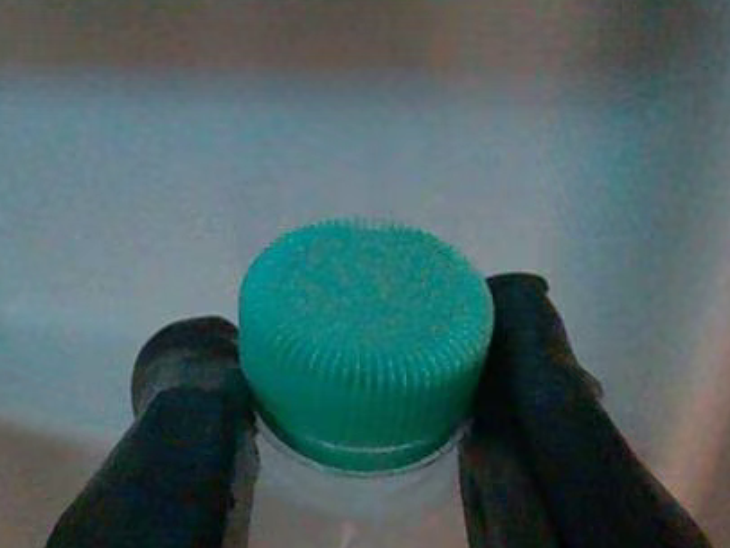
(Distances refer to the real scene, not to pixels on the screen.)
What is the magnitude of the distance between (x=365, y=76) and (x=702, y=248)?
0.101 meters

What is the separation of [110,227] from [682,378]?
0.213 meters

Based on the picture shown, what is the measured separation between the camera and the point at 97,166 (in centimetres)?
27.1

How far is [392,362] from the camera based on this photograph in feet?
0.253

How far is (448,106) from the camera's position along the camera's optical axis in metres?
0.212

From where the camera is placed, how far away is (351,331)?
0.262ft

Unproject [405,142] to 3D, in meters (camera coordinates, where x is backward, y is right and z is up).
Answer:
(-0.224, 0.012, 0.039)

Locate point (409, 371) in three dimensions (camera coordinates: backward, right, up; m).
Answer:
(-0.077, 0.004, -0.010)

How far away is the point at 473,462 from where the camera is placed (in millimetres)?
86

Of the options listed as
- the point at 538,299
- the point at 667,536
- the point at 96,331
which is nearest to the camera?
the point at 667,536

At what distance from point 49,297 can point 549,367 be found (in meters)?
0.299

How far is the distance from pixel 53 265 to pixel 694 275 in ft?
0.832

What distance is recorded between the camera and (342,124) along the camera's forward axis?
0.745ft

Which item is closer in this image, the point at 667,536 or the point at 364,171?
the point at 667,536

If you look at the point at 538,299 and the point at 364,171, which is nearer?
the point at 538,299

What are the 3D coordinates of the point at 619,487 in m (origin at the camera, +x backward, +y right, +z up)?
(-0.067, 0.023, -0.019)

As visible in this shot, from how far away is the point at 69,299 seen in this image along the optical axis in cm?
32.4

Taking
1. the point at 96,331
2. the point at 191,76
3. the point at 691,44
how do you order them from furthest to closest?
the point at 96,331, the point at 191,76, the point at 691,44

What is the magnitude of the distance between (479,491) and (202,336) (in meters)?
0.040

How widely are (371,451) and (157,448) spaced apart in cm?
2.5

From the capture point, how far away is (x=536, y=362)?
0.081m

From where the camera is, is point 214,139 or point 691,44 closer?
point 691,44

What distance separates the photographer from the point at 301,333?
8.0 centimetres
